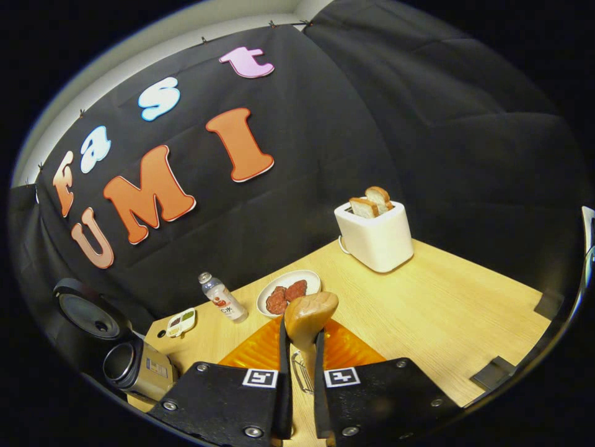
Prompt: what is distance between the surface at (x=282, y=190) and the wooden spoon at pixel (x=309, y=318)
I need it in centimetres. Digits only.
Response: 65.8

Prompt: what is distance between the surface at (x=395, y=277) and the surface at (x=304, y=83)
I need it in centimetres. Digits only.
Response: 85.5

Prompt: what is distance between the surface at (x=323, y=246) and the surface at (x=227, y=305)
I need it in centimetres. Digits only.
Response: 46.9

